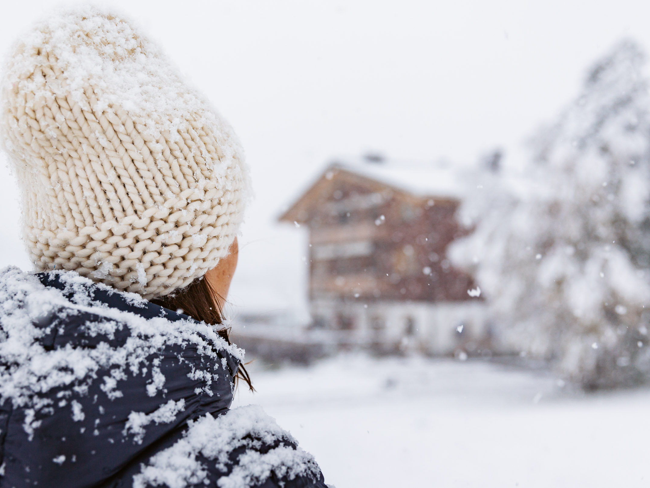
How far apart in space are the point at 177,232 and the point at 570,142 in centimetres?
1121

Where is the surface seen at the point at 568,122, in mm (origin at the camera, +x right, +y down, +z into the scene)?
(5903, -2944, 10597)

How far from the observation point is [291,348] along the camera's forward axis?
1546 centimetres

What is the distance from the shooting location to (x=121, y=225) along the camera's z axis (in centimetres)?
88

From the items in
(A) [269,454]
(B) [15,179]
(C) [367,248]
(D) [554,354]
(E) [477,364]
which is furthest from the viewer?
(C) [367,248]

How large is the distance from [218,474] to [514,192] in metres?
12.8

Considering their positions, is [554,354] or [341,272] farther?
[341,272]

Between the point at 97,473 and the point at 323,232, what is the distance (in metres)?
19.6

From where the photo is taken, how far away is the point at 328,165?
19.3 meters

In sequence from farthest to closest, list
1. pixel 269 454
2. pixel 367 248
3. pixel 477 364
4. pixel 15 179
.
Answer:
pixel 367 248 → pixel 477 364 → pixel 15 179 → pixel 269 454

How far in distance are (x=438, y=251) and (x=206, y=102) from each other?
17960 mm

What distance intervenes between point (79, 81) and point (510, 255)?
1167 centimetres

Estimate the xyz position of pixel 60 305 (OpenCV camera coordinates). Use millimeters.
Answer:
(-464, 107, 737)

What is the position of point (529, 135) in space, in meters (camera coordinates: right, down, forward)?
(5.17, -2.76, 11.06)

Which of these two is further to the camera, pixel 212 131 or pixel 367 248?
pixel 367 248

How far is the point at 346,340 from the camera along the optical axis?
16.4m

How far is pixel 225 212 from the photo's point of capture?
1.05 metres

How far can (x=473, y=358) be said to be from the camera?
682 inches

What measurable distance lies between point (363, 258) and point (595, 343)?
1043 cm

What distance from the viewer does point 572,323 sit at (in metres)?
10.2

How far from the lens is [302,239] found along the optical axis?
20.6m

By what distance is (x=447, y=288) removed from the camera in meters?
18.4

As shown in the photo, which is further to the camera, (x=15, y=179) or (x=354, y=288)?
(x=354, y=288)
